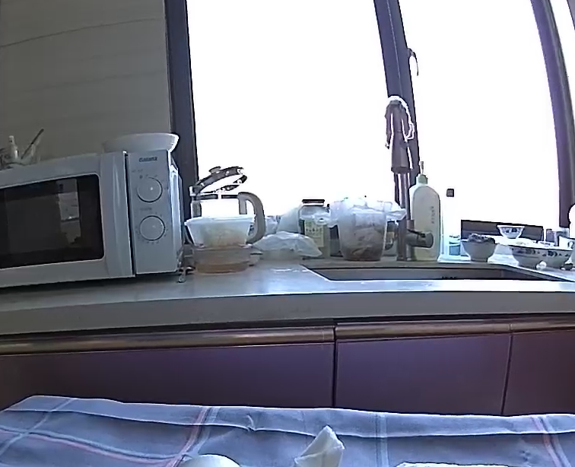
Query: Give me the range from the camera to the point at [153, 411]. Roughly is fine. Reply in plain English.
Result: Along the camera's viewing axis, the point at [153, 411] is 0.43 meters out.
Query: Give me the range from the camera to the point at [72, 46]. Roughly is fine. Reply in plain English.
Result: Along the camera's viewing axis, the point at [72, 46] is 1.18 meters out.
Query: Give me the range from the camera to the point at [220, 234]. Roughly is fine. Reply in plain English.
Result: Along the camera's viewing axis, the point at [220, 234] is 0.99 meters out.
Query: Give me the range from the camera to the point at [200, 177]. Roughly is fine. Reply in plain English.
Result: Along the camera's viewing axis, the point at [200, 177] is 1.33 meters out.
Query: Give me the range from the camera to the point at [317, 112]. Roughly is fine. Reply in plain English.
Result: Along the camera's viewing axis, the point at [317, 112] is 1.42 meters out.
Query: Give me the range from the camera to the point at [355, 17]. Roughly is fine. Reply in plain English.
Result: Along the camera's viewing axis, the point at [355, 17] is 1.44 meters out.
